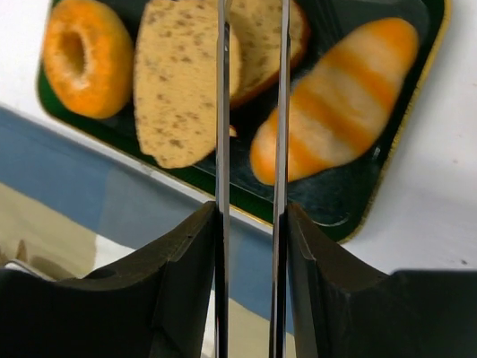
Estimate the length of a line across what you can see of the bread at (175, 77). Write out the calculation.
Actual size: about 10.8 cm
Endpoints: (174, 168), (176, 0)
Size in the image = sqrt((176 - 174)^2 + (168 - 0)^2) = 168 px
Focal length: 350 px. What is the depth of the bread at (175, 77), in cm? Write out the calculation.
Distance from the camera = focal length * actual size / size in the image = 350 * 10.8 / 168 = 22.5 cm
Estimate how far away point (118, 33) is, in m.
0.269
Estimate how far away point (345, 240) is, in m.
0.223
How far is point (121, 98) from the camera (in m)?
0.281
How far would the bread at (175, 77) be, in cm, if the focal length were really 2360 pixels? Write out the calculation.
Distance from the camera = focal length * actual size / size in the image = 2360 * 10.8 / 168 = 151.7 cm
